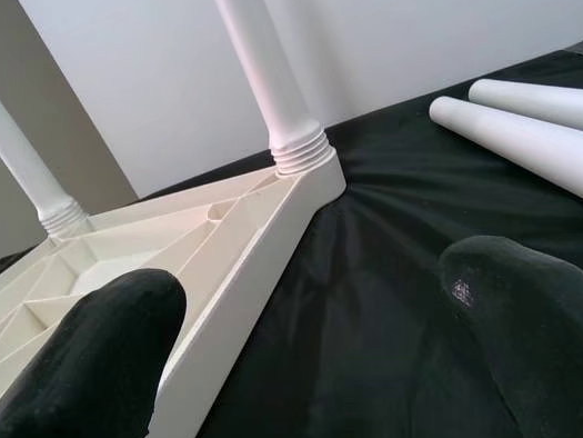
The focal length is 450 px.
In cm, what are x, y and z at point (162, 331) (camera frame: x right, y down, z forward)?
(-2.5, 2.2, 8.6)

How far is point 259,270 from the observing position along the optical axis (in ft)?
0.891

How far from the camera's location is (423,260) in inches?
9.91

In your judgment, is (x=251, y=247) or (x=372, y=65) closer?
(x=251, y=247)

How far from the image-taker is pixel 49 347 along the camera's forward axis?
0.223 ft

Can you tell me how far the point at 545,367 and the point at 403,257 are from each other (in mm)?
193

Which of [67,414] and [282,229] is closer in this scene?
[67,414]

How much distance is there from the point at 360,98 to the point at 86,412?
0.443 meters

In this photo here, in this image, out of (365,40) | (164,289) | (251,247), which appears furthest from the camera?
(365,40)

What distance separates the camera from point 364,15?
1.415ft

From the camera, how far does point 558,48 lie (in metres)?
0.411

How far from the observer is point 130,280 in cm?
8.8

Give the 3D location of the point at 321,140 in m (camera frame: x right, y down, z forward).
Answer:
(0.024, -0.063, 0.364)

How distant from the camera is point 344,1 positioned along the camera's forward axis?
1.408ft

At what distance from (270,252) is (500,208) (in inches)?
5.44

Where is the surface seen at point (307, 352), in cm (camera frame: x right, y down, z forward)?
(0.8, 6.7, 22.3)

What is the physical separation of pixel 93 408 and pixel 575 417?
0.228 feet

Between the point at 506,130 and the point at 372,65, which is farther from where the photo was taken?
the point at 372,65

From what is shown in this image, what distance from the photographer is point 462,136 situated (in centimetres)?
35.7

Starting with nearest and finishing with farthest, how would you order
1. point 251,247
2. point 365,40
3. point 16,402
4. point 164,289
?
point 16,402 → point 164,289 → point 251,247 → point 365,40

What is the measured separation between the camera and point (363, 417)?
176 millimetres

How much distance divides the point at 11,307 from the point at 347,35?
0.405 m

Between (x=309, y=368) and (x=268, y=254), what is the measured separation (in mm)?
90
